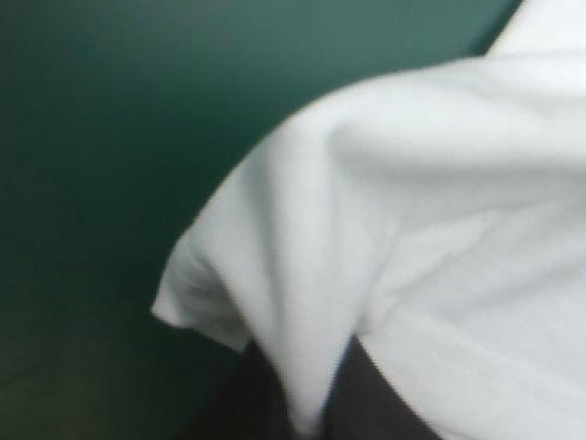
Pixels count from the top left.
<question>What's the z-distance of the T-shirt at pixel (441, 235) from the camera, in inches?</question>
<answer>around 6.0 inches</answer>
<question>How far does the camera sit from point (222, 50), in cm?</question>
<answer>around 14.1 centimeters</answer>
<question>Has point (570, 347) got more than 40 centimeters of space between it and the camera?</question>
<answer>nope</answer>
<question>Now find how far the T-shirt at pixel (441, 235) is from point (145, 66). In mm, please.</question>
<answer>around 83 millimeters</answer>
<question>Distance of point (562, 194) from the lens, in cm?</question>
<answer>around 15.2 centimeters</answer>
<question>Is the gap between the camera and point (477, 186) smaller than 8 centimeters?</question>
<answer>nope</answer>
